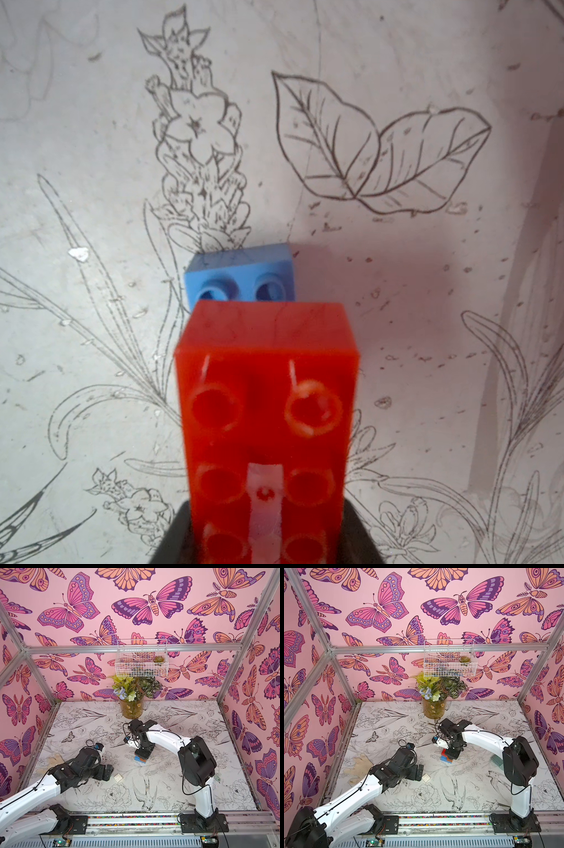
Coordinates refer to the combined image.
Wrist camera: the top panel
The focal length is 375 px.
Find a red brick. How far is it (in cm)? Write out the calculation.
Location: (266, 397)
Edges: (184, 453), (347, 459)
Span in the image = sqrt((347 - 184)^2 + (459 - 453)^2) = 163 px
Physical span ≈ 3.0 cm
Distance from the camera = focal length * physical span / span in the image = 375 * 3.0 / 163 = 6.9 cm
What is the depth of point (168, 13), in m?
0.10
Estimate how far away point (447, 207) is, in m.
0.12
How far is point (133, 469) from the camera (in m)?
0.16
